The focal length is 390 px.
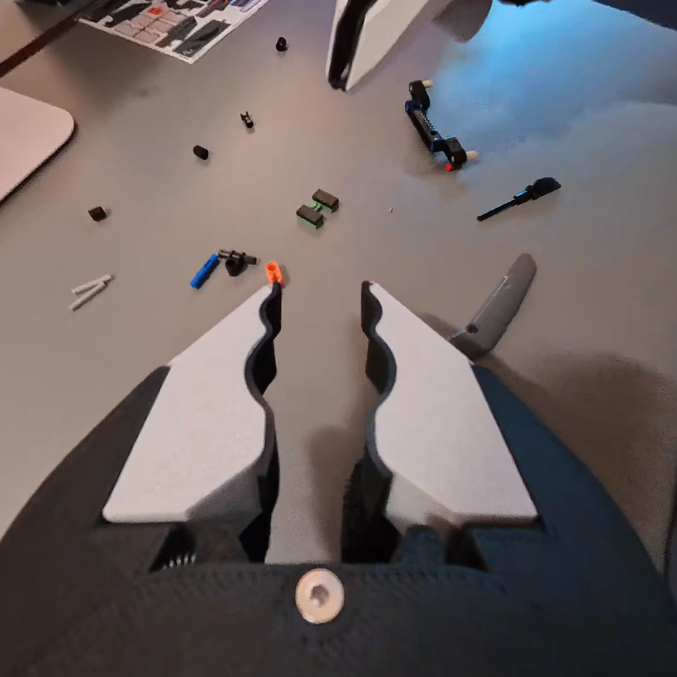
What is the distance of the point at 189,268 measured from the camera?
0.765 feet

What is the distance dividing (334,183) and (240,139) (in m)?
0.085

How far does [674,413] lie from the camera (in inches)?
7.42

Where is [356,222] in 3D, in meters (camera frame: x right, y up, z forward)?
(0.010, 0.075, 0.242)

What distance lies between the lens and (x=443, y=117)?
277 mm

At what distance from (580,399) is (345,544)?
130mm

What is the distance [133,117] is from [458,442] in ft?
1.136

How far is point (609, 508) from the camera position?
0.217ft

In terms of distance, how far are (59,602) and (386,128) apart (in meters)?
0.301

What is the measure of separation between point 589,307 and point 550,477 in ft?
0.578

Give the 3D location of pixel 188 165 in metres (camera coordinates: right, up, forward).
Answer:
(-0.109, 0.126, 0.269)

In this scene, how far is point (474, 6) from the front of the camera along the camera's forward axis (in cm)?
16.9

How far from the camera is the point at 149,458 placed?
7.1cm

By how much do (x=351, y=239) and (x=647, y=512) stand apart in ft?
0.634

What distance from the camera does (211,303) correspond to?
223 millimetres

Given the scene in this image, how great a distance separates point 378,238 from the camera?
0.236m

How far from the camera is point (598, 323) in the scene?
208 mm

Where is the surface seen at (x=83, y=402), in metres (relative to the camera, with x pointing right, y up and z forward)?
(-0.136, -0.032, 0.201)
